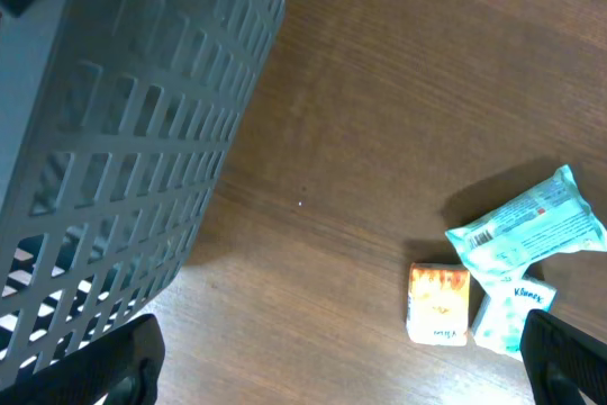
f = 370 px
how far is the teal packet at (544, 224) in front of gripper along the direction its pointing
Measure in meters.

0.209m

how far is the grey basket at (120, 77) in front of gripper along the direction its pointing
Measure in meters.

0.097m

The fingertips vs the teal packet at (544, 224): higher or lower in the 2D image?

lower

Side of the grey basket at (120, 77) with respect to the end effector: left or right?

left

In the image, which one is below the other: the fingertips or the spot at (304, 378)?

the spot at (304, 378)

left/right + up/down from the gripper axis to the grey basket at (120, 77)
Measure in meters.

0.099m to the left; 0.052m up

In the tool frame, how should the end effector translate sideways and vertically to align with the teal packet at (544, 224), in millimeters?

175mm to the right; 85mm down

